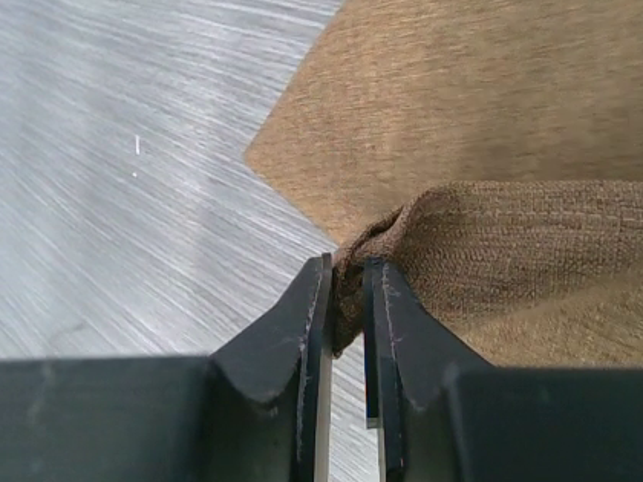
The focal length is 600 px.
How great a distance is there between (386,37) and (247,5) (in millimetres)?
101

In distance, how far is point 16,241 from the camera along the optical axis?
48.1 centimetres

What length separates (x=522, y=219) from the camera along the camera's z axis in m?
0.154

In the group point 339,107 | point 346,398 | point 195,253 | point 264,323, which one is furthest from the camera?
point 195,253

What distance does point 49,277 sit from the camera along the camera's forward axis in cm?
44.5

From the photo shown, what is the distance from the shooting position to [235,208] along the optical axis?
29.5 centimetres

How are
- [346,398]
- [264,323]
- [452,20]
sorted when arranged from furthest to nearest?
[346,398], [452,20], [264,323]

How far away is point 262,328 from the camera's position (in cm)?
9.9

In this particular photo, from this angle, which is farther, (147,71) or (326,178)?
(147,71)

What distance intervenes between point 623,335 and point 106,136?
31.4cm

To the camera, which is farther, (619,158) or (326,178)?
(326,178)

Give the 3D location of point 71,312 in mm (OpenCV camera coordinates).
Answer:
(-172, 49, 429)

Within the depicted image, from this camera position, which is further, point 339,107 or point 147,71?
point 147,71

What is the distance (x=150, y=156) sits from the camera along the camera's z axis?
339 mm

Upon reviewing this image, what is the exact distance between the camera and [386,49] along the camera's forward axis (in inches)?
7.76

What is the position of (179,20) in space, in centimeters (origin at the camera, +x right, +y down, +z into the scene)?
(-7.3, -11.3, 30.7)

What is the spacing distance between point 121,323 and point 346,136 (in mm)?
231

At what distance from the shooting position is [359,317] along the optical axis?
14.0 centimetres

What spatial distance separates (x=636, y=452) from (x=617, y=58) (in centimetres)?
15.9

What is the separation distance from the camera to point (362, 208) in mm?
212

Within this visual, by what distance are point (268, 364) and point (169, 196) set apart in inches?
10.35

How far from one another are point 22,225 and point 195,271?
218 mm

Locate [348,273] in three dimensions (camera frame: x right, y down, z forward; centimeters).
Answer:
(0.7, 0.8, 14.4)
